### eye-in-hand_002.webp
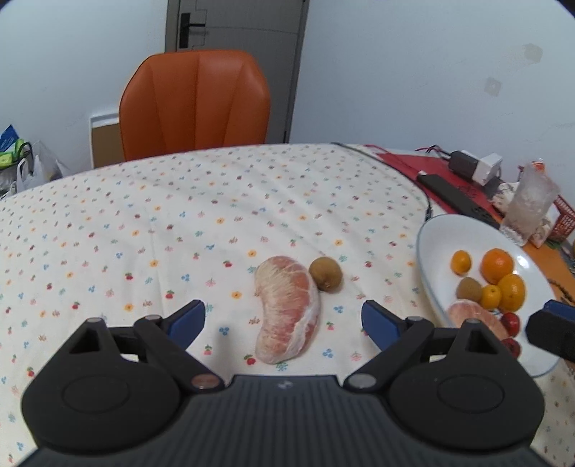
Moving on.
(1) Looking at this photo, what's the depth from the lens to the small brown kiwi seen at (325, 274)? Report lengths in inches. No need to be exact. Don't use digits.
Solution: eight inches
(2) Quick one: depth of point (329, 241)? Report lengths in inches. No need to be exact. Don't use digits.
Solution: ten inches
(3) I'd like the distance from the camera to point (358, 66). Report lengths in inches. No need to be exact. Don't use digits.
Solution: forty-two inches
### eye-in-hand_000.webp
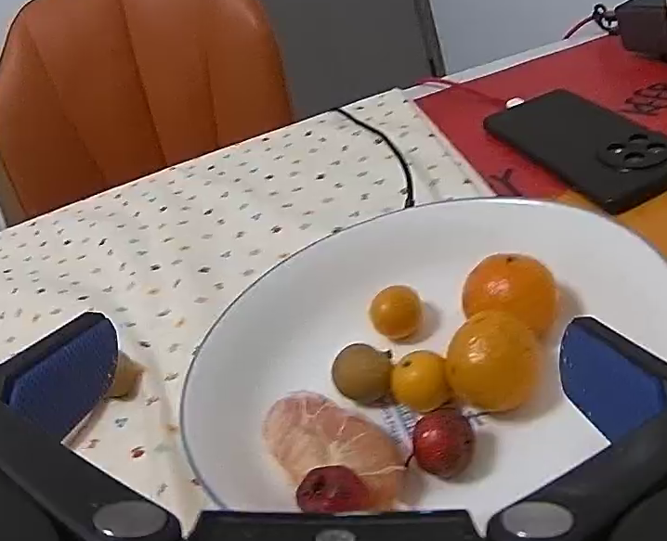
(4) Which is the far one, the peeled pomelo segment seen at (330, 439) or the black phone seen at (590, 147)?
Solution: the black phone
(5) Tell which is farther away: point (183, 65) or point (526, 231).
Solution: point (183, 65)
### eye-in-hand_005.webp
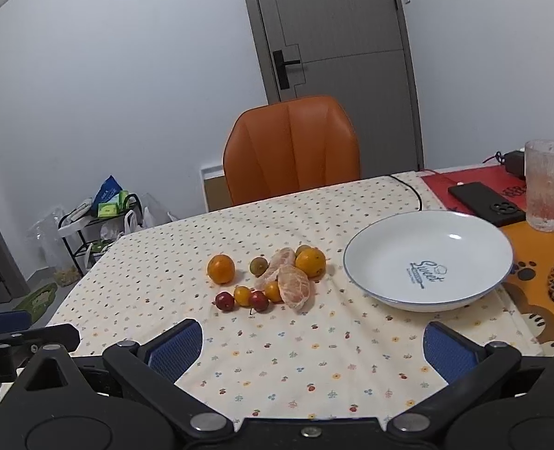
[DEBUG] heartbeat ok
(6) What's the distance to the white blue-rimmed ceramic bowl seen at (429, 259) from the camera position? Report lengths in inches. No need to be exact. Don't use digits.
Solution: sixteen inches
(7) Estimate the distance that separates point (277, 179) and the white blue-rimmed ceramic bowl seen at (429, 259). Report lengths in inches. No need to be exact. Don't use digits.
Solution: thirty-five inches
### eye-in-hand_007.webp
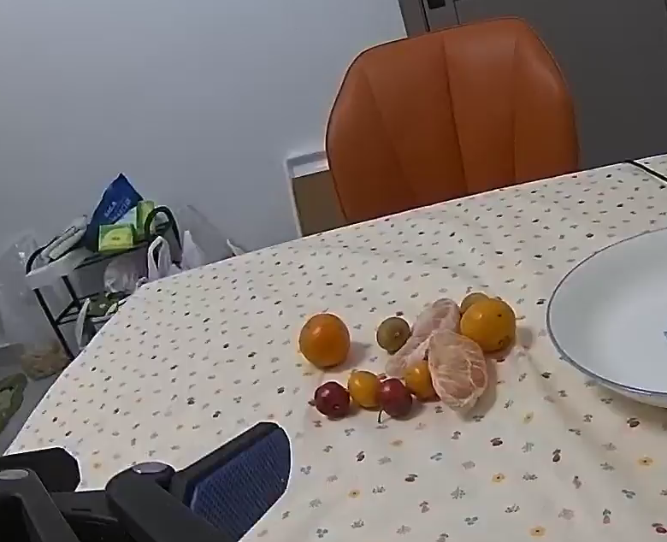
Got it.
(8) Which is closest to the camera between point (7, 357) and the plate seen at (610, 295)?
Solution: the plate seen at (610, 295)
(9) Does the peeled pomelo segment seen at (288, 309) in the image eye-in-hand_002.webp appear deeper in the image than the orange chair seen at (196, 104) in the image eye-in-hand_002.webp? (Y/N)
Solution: N
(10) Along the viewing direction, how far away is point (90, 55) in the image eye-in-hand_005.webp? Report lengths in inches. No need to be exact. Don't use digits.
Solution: seventy-two inches
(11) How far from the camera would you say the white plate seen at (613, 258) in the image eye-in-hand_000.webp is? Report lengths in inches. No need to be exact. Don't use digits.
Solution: eleven inches
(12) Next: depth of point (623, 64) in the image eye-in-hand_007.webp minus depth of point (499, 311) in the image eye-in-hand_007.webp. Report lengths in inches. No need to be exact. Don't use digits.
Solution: fifty-six inches
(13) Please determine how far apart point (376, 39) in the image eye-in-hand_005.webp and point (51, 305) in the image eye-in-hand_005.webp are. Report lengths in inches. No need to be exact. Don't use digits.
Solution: one hundred twelve inches
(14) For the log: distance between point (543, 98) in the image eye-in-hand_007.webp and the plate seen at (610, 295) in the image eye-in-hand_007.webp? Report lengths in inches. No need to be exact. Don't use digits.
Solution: twenty-eight inches
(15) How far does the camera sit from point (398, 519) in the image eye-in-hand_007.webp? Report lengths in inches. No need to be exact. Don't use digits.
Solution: thirteen inches
